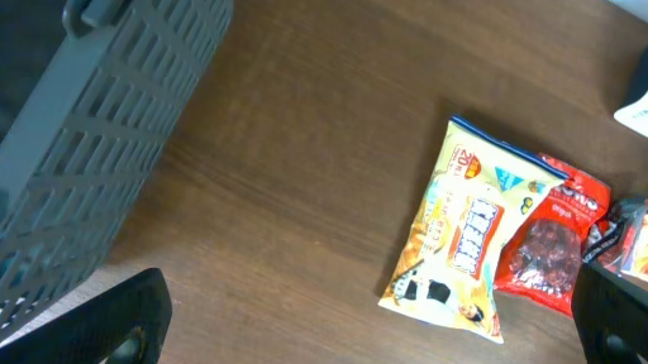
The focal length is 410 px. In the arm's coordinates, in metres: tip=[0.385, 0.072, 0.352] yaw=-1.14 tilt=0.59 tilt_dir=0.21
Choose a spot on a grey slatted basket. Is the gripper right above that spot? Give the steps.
Grey slatted basket: at (60, 181)
Spot straight below the gripper: (325, 211)
Offset right in the image ≈ -0.161 m
Offset up in the image ≈ 0.026 m
Image right, in the arm's axes = (cos(yaw), sin(yaw)) = (cos(-1.14), sin(-1.14)) = (0.418, -0.909)
Image up, in the arm's axes = (-sin(yaw), cos(yaw)) = (0.909, 0.418)
Move = offset right × image right + offset up × image up = -0.161 × (0.418, -0.909) + 0.026 × (0.909, 0.418) = (-0.044, 0.157) m
Target = tip + move = (0.385, 0.072) + (-0.044, 0.157) = (0.341, 0.229) m
Length of the move = √((-0.044)² + 0.157²) = 0.163 m
Lined up (within 0.02 m)? 0.163 ≥ 0.02, so no
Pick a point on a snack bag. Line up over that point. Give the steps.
Snack bag: at (492, 181)
Spot straight below the gripper: (325, 211)
Offset right in the image ≈ 0.173 m
Offset up in the image ≈ 0.035 m
Image right, in the arm's axes = (cos(yaw), sin(yaw)) = (cos(-1.14), sin(-1.14)) = (0.418, -0.909)
Image up, in the arm's axes = (-sin(yaw), cos(yaw)) = (0.909, 0.418)
Move = offset right × image right + offset up × image up = 0.173 × (0.418, -0.909) + 0.035 × (0.909, 0.418) = (0.104, -0.143) m
Target = tip + move = (0.385, 0.072) + (0.104, -0.143) = (0.489, -0.071) m
Length of the move = √(0.104² + (-0.143)²) = 0.177 m
Lined up already (within 0.02 m)? 0.177 ≥ 0.02, so no
